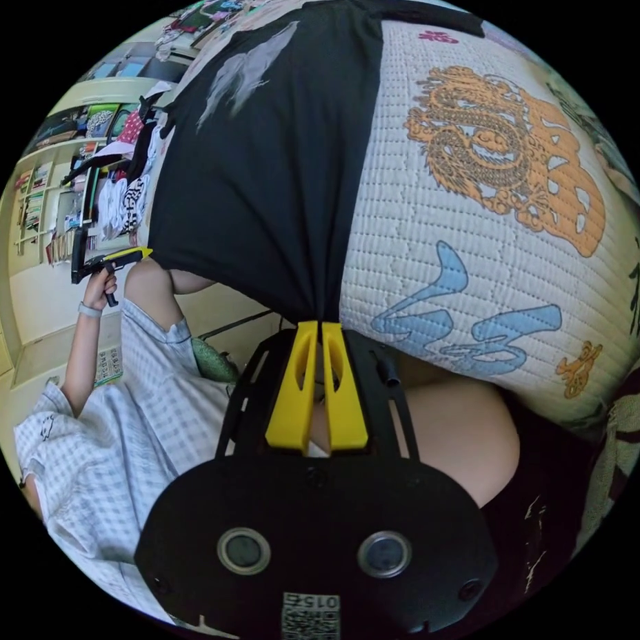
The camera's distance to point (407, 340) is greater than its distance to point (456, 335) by 1.1 inches.
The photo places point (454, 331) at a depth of 4.5 inches.
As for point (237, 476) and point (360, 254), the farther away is point (360, 254).
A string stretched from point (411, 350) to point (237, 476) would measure 5.9 inches.
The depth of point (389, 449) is 2.1 inches.
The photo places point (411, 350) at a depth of 5.9 inches.
